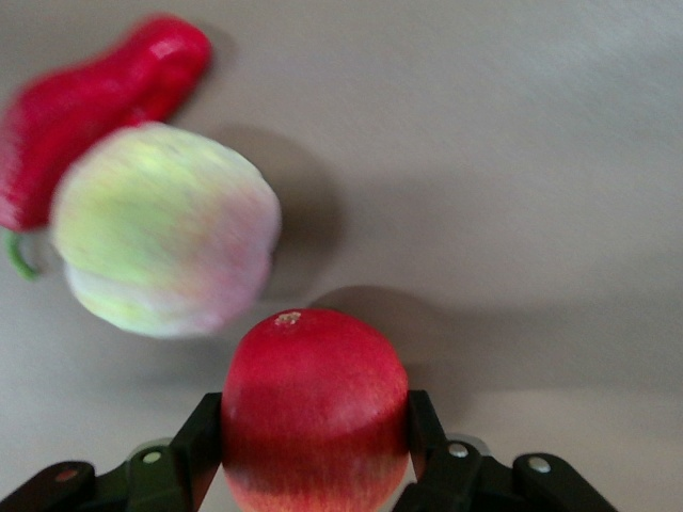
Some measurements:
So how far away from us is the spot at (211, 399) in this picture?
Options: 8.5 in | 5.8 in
5.8 in
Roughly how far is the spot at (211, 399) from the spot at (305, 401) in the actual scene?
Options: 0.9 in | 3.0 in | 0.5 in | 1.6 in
1.6 in
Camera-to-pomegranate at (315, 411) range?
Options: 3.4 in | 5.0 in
5.0 in
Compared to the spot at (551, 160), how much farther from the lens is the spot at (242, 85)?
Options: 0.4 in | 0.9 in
0.9 in
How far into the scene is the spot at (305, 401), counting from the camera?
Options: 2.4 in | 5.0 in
5.0 in
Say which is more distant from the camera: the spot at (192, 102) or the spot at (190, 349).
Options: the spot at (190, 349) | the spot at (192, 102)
the spot at (190, 349)
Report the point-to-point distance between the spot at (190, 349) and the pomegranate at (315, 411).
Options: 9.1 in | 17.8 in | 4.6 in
4.6 in
